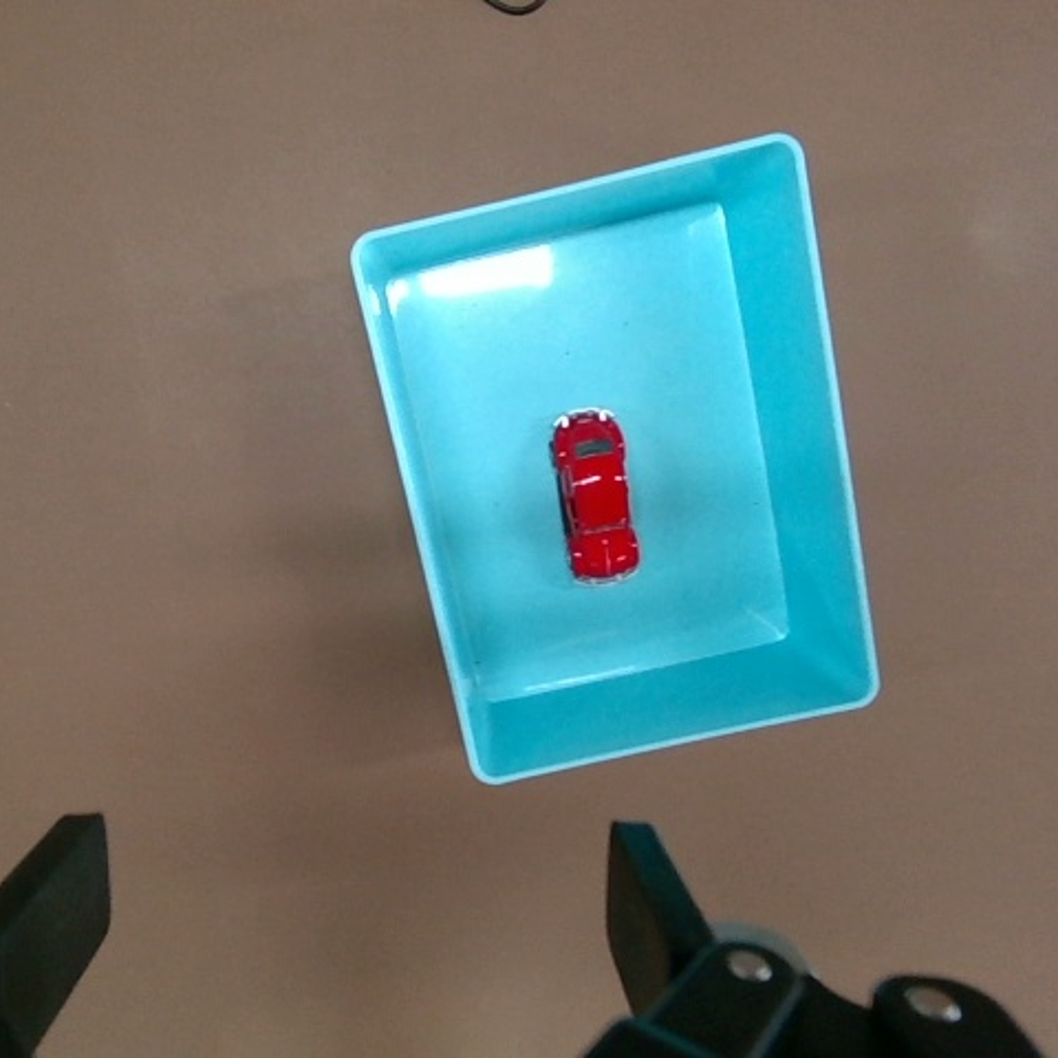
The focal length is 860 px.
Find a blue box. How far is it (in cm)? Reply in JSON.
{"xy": [653, 296], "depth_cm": 54.9}
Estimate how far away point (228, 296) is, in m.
0.553
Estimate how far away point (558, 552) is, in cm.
58.1
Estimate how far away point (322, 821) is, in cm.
61.6
